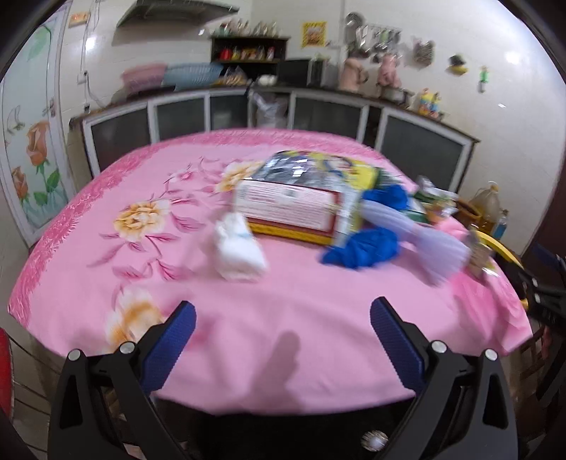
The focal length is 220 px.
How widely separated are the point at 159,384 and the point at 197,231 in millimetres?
202

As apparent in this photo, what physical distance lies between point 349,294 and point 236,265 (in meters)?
0.101

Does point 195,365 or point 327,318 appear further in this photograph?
point 327,318

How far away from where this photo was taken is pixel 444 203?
0.257 m

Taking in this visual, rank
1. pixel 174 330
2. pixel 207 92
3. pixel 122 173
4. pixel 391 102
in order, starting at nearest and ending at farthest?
pixel 174 330, pixel 122 173, pixel 391 102, pixel 207 92

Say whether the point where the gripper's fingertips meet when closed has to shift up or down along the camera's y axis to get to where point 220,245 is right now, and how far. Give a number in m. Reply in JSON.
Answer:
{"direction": "up", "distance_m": 0.031}

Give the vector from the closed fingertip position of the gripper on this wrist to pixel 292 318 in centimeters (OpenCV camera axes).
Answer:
(0.8, 2.5, 2.8)

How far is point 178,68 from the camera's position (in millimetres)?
1065

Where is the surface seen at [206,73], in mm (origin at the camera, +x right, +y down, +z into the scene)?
(-596, -1302, 1240)

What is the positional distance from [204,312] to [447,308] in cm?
23.4

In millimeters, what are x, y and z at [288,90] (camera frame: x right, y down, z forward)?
(46, -1159, 1390)

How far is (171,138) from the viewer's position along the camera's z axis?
1.256 meters

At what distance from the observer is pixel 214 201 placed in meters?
0.301

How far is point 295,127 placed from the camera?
1550 millimetres

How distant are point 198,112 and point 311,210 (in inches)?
62.10

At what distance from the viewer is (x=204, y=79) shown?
1.277 metres

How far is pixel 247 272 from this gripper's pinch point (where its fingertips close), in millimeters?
62

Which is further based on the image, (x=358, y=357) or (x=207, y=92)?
(x=207, y=92)

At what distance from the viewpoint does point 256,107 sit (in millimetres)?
1616

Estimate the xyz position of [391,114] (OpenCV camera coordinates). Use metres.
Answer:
(0.681, -0.786, 1.069)

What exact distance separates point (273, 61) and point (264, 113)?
81.1 cm

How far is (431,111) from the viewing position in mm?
1185

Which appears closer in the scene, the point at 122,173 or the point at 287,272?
the point at 287,272

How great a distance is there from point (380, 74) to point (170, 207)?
179.0 cm

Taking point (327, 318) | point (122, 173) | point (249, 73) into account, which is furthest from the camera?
point (249, 73)

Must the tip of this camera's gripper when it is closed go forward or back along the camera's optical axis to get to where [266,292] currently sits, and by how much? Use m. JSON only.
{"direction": "forward", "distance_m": 0.047}

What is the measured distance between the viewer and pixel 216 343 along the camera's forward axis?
0.451ft
